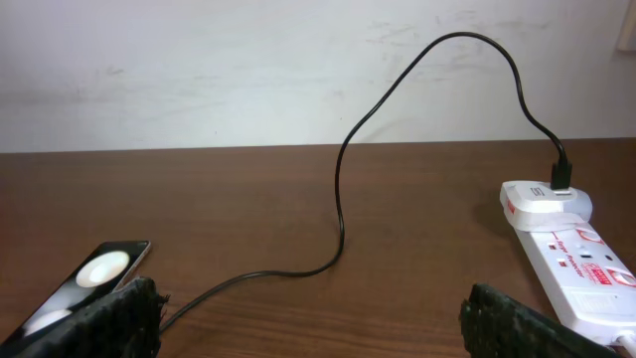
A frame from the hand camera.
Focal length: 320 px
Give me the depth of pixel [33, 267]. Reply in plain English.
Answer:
Around 15.6 in.
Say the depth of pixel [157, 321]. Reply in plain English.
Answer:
It's about 3.8 in away.
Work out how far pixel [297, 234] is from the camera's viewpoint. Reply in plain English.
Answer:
It's 15.8 in away.
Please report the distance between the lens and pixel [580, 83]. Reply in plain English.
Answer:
The depth is 19.9 in.
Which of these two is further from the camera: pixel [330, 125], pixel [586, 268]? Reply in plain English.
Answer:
My answer is pixel [330, 125].
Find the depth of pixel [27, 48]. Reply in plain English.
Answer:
I'd estimate 25.7 in.
